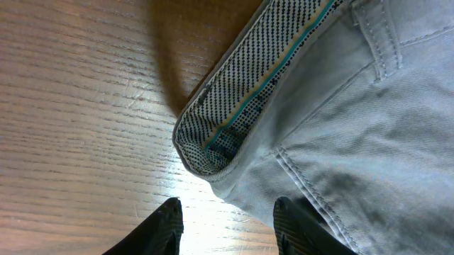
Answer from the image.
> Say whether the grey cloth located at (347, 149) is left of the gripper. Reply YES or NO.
NO
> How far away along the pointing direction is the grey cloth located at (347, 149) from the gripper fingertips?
Looking down the gripper's axis, the fingertips are behind the grey cloth located at (347, 149) by 4.2 centimetres.
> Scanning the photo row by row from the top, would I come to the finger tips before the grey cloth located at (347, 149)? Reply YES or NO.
NO.
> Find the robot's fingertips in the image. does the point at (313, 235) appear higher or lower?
In the image, the point at (313, 235) appears lower than the robot's fingertips.
